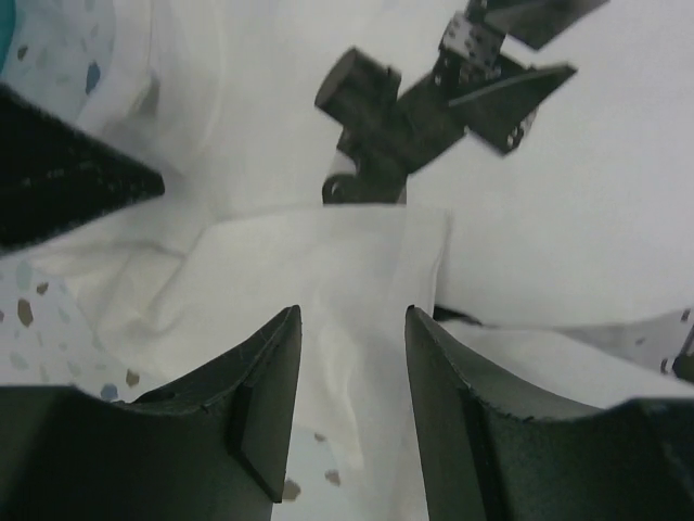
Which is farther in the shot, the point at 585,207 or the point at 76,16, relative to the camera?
the point at 76,16

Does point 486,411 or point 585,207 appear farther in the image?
point 585,207

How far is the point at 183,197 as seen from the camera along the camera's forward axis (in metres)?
0.260

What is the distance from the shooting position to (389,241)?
0.217 meters

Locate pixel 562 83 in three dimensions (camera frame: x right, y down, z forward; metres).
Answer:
(0.092, -0.082, 0.189)

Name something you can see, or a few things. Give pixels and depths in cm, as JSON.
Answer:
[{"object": "white shirt", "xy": [325, 271], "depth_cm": 22.9}]

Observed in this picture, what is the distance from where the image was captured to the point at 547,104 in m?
0.191

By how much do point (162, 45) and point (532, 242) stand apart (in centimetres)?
24.7

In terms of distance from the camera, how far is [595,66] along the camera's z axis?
0.184m

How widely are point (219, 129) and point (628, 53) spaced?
209 millimetres

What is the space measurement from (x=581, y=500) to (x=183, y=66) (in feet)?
0.947

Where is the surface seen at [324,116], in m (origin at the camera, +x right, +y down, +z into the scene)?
(-0.017, -0.080, 0.227)

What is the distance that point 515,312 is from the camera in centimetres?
19.8

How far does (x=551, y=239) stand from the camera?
0.192 meters

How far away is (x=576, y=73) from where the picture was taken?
0.187m

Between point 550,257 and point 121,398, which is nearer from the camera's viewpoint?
point 550,257

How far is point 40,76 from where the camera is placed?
0.990ft

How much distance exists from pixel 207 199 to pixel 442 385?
20.7 cm
